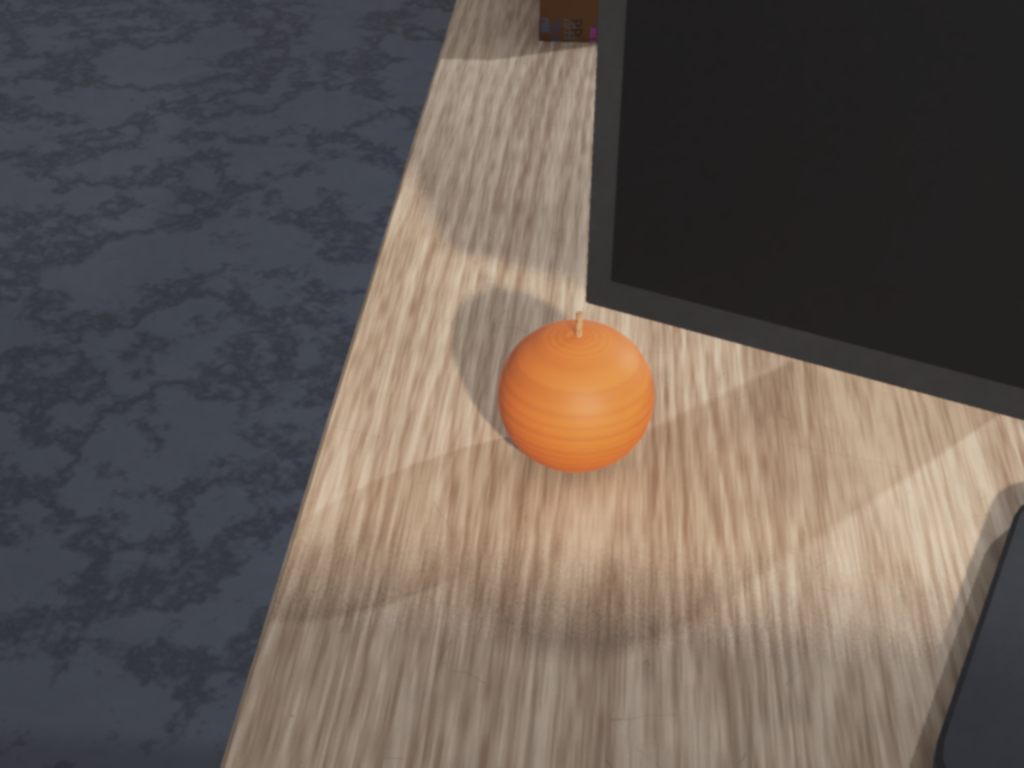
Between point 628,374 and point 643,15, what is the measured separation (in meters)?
0.154

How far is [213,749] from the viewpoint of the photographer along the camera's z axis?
1440 millimetres

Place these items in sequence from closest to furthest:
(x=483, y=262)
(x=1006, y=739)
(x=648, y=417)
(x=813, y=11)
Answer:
1. (x=813, y=11)
2. (x=1006, y=739)
3. (x=648, y=417)
4. (x=483, y=262)

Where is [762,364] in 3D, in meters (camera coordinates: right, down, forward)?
(0.107, -0.008, 0.638)

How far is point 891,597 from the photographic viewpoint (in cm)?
52.3

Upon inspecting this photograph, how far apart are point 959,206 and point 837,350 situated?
64mm

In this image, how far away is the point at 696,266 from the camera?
47.4 centimetres

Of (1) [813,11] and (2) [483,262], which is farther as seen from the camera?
(2) [483,262]

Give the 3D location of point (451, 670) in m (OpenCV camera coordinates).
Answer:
(-0.020, 0.094, 0.492)

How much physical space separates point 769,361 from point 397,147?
191.1 centimetres

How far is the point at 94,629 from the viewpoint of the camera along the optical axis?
5.151 ft

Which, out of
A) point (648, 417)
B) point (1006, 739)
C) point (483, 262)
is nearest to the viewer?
point (1006, 739)

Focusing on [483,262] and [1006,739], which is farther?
[483,262]

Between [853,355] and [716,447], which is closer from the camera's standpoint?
[853,355]

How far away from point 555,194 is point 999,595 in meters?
0.335

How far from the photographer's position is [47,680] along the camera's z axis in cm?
151.1

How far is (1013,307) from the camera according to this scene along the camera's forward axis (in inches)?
17.03

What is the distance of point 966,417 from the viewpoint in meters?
0.609

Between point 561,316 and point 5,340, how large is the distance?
1.515 metres

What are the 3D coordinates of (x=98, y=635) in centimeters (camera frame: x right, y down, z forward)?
(-43.2, 26.3, 156.3)

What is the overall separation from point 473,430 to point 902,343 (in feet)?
0.652

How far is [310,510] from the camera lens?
557mm

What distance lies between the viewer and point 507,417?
0.560 meters
